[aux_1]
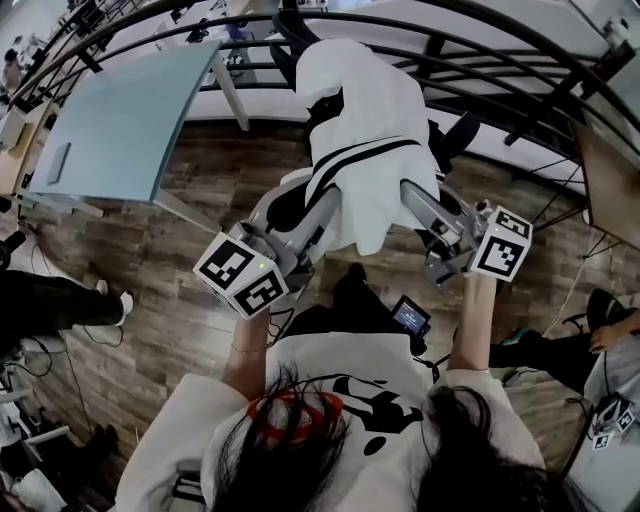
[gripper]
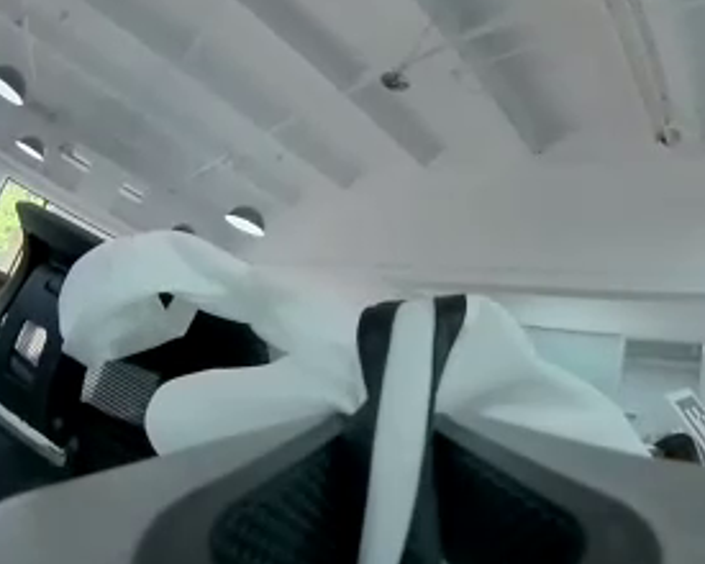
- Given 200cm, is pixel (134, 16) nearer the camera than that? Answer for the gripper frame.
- no
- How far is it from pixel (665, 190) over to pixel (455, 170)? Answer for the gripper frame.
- 211cm
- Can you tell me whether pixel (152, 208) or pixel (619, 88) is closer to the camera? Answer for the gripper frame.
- pixel (619, 88)
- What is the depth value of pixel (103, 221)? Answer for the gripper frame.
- 617cm
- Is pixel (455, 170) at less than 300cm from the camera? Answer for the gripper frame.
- no
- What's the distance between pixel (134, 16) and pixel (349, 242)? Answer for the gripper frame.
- 363cm
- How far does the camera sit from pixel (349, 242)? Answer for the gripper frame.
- 480cm
